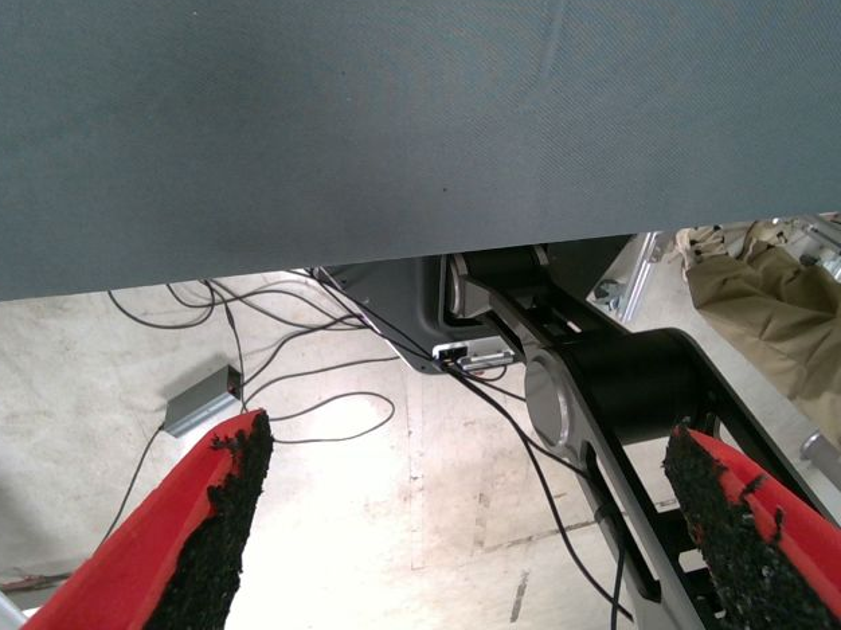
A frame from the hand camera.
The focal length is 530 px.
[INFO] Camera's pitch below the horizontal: 48°
